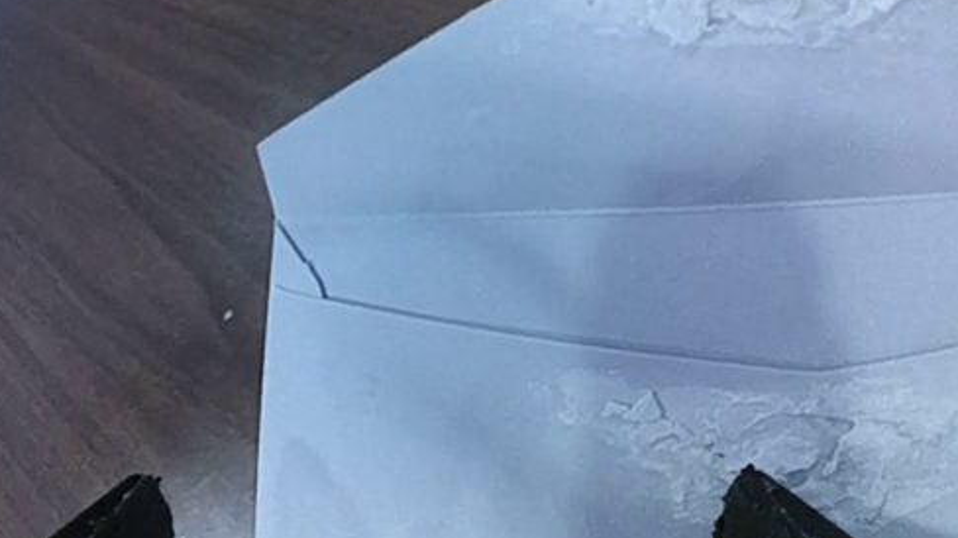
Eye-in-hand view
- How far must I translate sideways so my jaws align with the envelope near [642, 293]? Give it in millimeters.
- Right: 34 mm
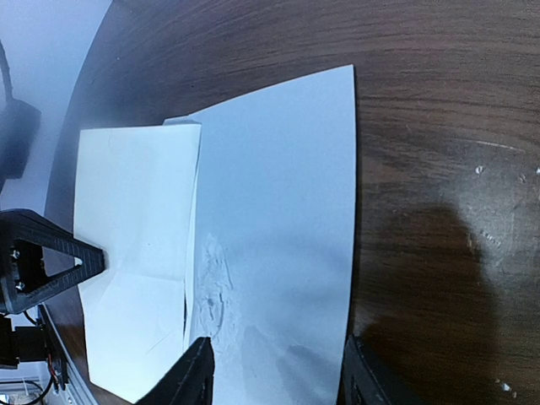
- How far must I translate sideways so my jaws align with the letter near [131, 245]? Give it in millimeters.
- Left: 91 mm
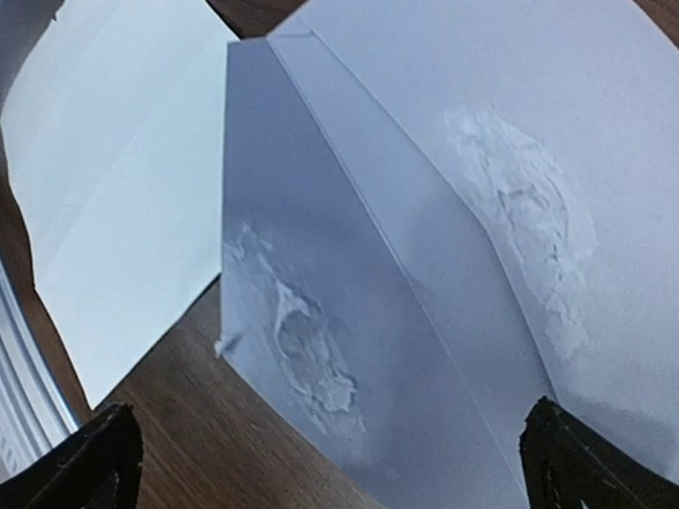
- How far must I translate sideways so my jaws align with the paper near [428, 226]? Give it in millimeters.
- Right: 29 mm
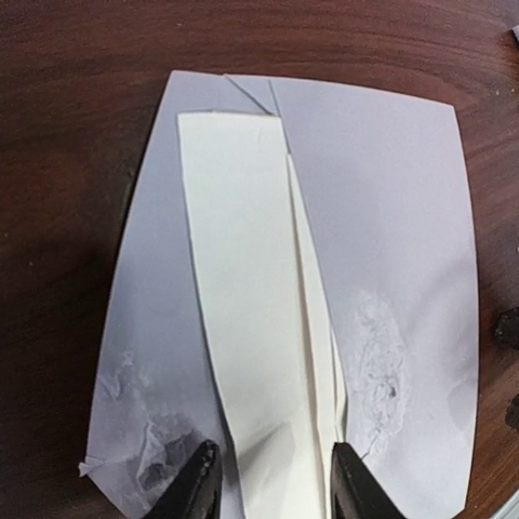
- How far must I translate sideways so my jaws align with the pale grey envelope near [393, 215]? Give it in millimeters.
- Right: 44 mm
